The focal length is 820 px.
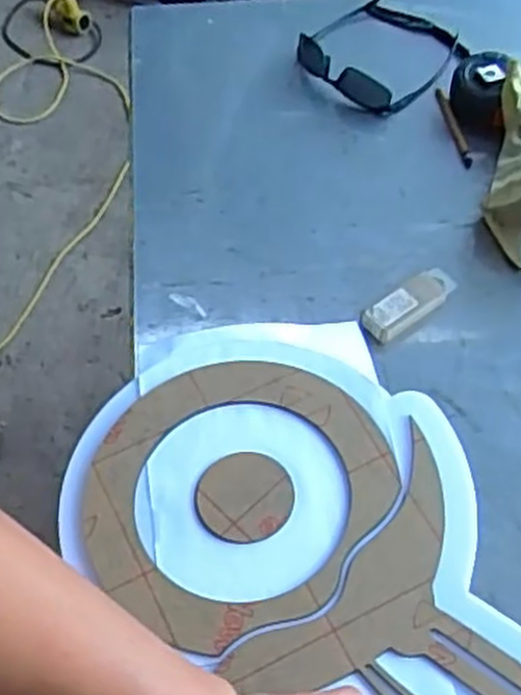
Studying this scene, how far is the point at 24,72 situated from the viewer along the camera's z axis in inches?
84.48

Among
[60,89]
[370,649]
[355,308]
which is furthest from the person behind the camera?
[60,89]

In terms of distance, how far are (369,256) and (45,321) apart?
3.517 feet

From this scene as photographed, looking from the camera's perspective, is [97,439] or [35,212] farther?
[35,212]

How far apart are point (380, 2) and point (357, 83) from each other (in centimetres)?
16.5

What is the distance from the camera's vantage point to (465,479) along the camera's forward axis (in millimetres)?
616

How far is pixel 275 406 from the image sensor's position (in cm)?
65.0

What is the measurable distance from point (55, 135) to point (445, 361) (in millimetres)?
1547

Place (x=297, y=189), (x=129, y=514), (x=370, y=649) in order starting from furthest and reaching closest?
(x=297, y=189), (x=129, y=514), (x=370, y=649)

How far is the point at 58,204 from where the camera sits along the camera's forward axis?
1.877m

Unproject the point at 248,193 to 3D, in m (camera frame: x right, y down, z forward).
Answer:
(-0.012, -0.155, 0.858)

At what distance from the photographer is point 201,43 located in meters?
0.981

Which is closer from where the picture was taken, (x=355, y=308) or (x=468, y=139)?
(x=355, y=308)

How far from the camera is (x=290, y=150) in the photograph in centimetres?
90.1

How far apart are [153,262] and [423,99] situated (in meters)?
0.373

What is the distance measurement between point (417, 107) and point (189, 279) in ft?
1.137

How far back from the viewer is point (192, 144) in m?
0.897

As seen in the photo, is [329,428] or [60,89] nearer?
[329,428]

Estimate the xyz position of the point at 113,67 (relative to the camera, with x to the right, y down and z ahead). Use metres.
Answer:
(-0.372, -0.709, 2.202)

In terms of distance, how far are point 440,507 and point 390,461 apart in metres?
0.051

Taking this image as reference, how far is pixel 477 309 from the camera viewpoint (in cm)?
78.1

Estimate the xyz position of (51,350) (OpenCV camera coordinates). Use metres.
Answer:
(-0.426, 0.009, 1.703)

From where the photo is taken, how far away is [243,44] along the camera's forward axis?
0.974 meters
